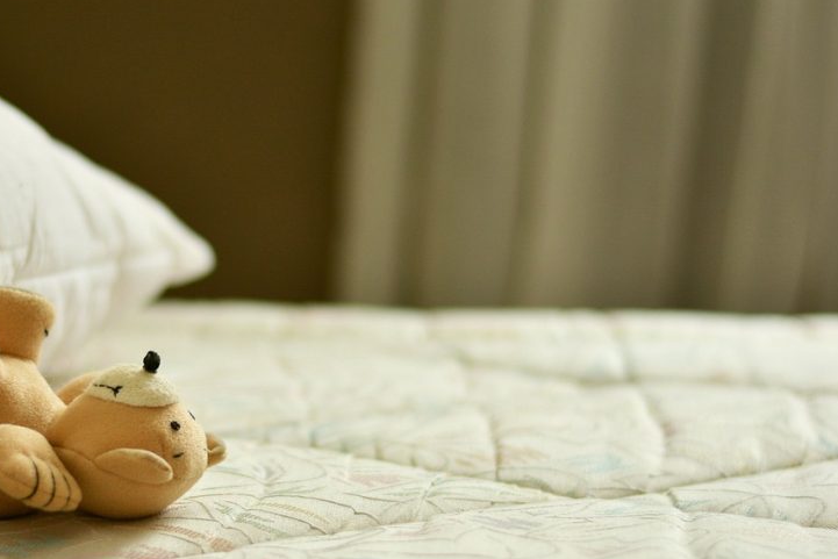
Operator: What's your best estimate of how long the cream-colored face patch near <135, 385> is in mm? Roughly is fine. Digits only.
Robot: 36
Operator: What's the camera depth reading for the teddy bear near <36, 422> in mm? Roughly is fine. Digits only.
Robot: 757
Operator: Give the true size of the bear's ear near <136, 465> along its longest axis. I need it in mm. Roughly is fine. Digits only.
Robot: 32
